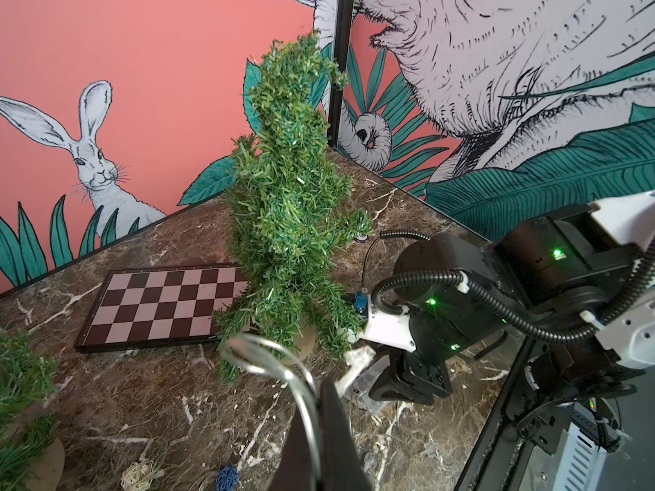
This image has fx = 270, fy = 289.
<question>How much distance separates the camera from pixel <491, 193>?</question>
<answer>about 27.3 inches</answer>
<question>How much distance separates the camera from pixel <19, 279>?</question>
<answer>about 20.5 inches</answer>
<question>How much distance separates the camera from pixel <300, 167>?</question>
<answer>about 9.1 inches</answer>
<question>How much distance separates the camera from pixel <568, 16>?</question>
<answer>about 18.5 inches</answer>
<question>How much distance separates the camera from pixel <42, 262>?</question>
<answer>about 21.0 inches</answer>
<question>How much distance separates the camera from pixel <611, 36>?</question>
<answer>about 17.7 inches</answer>
